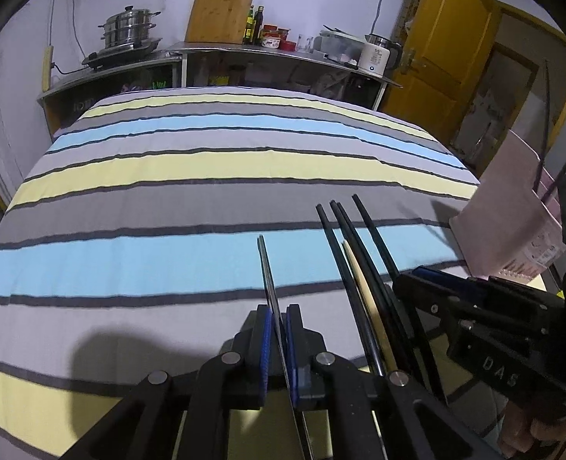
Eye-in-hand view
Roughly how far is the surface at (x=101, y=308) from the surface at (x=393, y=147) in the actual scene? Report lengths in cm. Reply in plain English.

Roughly 39.7 centimeters in a straight line.

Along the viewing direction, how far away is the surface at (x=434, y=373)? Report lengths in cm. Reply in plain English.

About 11.0 centimeters.

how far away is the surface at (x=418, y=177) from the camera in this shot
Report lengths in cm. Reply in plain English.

That's 28.1 centimeters.

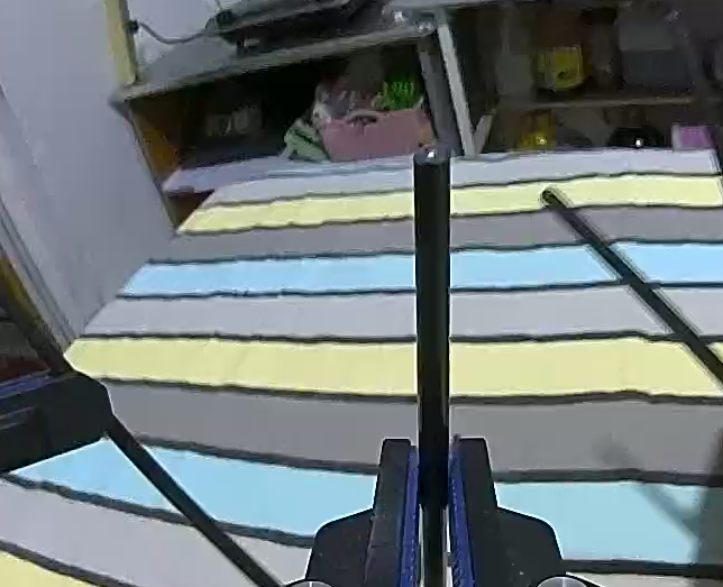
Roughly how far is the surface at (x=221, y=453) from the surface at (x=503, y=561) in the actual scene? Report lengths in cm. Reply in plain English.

Roughly 33.7 centimeters in a straight line.

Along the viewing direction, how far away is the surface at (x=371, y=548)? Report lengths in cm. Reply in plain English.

About 8.9 centimeters.

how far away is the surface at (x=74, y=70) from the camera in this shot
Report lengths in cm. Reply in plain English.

That's 131.3 centimeters.

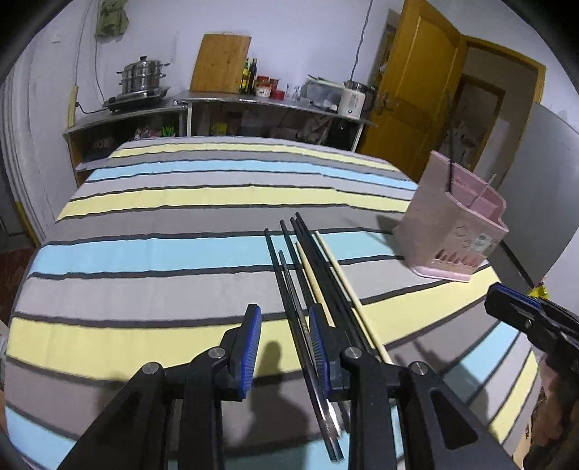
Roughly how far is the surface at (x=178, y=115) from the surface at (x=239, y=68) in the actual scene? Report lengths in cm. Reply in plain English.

Roughly 53.2 centimeters in a straight line.

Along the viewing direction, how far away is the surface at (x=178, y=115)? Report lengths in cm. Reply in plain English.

About 87.1 centimeters.

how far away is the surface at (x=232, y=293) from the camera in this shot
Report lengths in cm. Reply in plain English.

That's 18.5 centimeters.

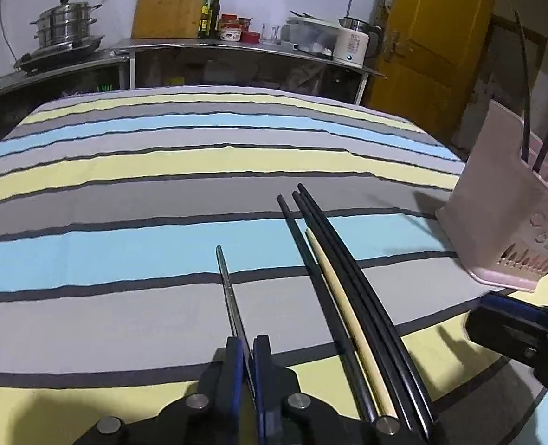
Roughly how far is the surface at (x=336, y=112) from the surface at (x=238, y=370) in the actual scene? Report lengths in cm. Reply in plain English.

Roughly 44.6 centimeters in a straight line.

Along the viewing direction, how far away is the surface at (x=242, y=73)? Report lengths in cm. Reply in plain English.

About 134.0 centimeters.

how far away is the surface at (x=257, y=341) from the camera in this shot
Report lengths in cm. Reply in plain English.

That's 10.8 centimeters.

